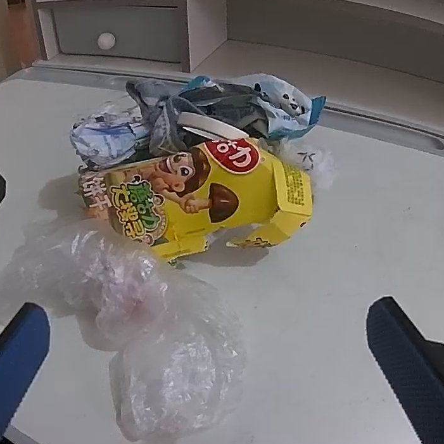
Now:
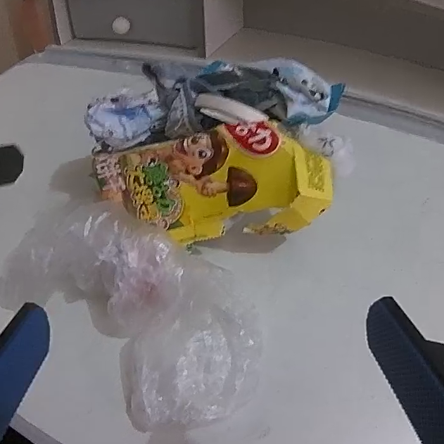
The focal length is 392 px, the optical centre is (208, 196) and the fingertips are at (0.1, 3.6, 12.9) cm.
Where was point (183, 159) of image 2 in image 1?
[166, 177]
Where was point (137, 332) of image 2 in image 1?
[125, 344]
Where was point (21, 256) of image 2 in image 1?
[10, 274]
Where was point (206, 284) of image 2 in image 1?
[190, 298]
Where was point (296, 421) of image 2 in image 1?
[282, 428]
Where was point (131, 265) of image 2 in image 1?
[117, 281]
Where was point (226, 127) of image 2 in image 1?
[207, 145]
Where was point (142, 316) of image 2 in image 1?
[129, 330]
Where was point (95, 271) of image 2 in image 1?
[82, 288]
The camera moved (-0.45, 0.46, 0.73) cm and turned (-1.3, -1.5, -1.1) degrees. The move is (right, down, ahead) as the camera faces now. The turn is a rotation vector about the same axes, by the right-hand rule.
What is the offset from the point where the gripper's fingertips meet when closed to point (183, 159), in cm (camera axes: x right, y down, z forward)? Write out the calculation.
In image 1: (166, 177)
Lens distortion: small
Corrected for the turn = (166, 177) rotated by (1.3, 1.5, 1.1) degrees = (177, 167)
Parallax in y = 167 - 159 = 8 px, too small to triangulate
Estimated depth ≈ 25.5 cm
Right of the camera = (x - centre x) · depth / focal length = (183 - 208) · 25.5 / 392 = -1.6 cm
Down from the camera = (y - centre y) · depth / focal length = (159 - 196) · 25.5 / 392 = -2.4 cm
From the fingertips = (right, down, depth) - fingertips = (-1.6, -2.4, 25.5) - (0.1, 3.6, 12.9) = (-1.7, -6.0, 12.6) cm
Between the fingers? no
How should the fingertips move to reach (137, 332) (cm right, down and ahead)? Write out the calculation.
In image 1: (125, 344)
Lens distortion: too large to triangulate
Estimated depth ≈ 22.7 cm
Right of the camera ≈ -4.3 cm
Down from the camera ≈ 8.3 cm
From the fingertips = (right, down, depth) - fingertips = (-4.3, 8.3, 22.7) - (0.1, 3.6, 12.9) = (-4.4, 4.7, 9.8) cm
Between the fingers? no
